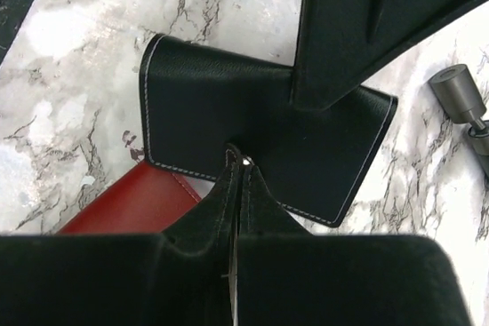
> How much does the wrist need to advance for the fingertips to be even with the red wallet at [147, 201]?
2.0 cm or so.
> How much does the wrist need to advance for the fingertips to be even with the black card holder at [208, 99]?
2.2 cm or so.
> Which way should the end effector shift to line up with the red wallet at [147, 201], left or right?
Easy: left.
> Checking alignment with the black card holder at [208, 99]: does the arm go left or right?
That's left.
